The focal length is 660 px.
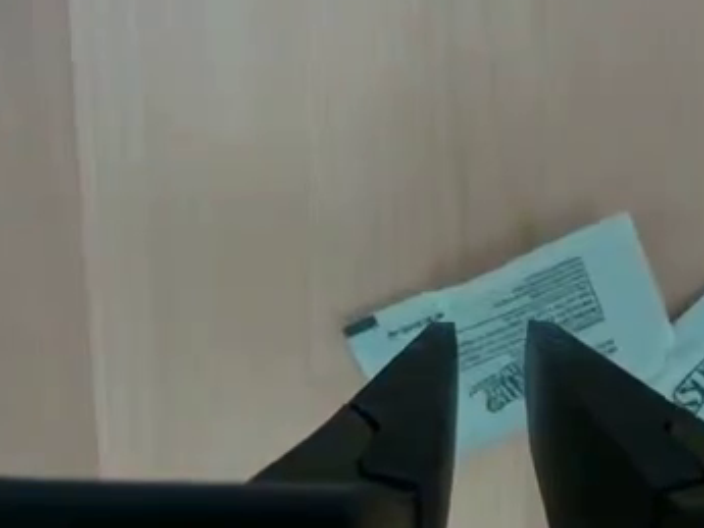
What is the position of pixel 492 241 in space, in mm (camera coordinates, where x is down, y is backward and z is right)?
(-5, -134, 29)

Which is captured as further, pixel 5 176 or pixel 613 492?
pixel 5 176

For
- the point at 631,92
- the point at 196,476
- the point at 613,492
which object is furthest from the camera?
the point at 196,476

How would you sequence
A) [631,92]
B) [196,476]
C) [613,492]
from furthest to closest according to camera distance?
[196,476]
[631,92]
[613,492]

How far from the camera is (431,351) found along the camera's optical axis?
9.2cm

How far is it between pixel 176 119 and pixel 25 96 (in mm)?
31

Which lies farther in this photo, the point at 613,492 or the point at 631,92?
the point at 631,92

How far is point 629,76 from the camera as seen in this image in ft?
0.412

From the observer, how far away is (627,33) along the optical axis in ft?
0.408

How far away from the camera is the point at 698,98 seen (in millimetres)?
125

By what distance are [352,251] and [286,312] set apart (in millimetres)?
19

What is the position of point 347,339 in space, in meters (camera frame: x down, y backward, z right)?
(0.016, -0.141, -0.001)

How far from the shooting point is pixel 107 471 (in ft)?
0.497

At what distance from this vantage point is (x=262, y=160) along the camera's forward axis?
136 mm

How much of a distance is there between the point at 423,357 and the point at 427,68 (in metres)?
0.065

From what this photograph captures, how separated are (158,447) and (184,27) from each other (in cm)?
8.9

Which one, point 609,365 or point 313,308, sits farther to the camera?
point 313,308

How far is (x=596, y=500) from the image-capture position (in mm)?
71

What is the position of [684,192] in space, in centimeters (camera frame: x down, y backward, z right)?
(-1.5, -12.8, 6.8)

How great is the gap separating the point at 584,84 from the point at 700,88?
2.3 cm

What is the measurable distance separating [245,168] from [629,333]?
0.086 meters

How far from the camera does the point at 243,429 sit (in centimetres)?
14.7

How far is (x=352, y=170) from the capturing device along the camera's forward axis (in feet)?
0.441
